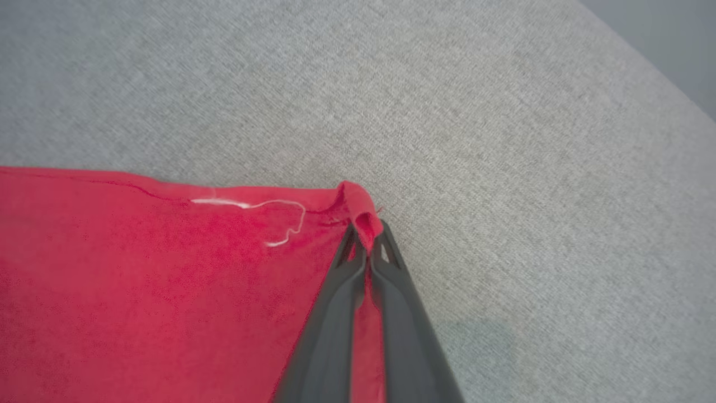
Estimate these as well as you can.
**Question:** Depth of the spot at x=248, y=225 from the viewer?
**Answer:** 12.7 cm.

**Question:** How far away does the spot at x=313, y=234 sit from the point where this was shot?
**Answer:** 12.8 cm.

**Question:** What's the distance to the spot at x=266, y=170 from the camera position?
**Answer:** 13.2 cm.

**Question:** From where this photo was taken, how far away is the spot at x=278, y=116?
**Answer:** 13.5 cm.

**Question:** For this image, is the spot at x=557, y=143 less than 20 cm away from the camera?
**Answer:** Yes.

